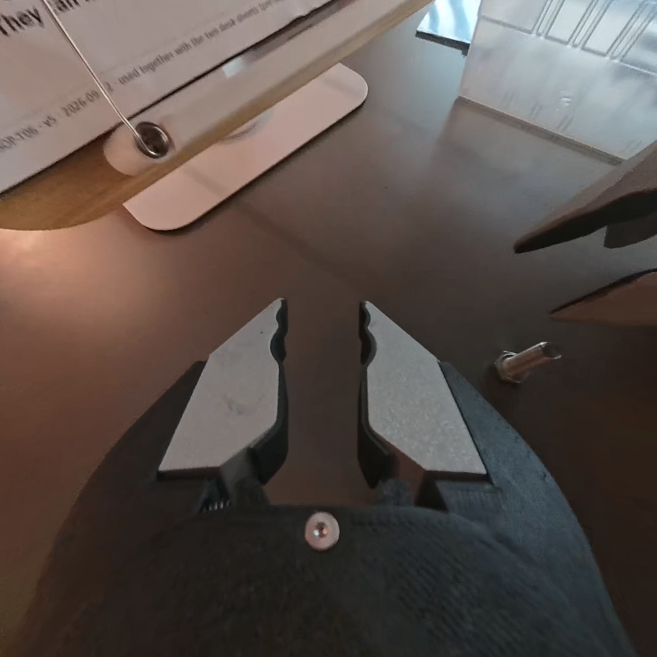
The translucent box at (576,68) is how far from the camera in centimetres?
19.3 centimeters
Please give distance of the small silver bolt at (526,361) from the translucent box at (576,68). (in centimetres)
20.5 centimeters
How far is the small silver bolt at (526,361) from where the picture was taken in centimetres?
14.3 centimeters
What distance is the spot at (52,160) from the camera at in centimetres?
10.3 centimeters
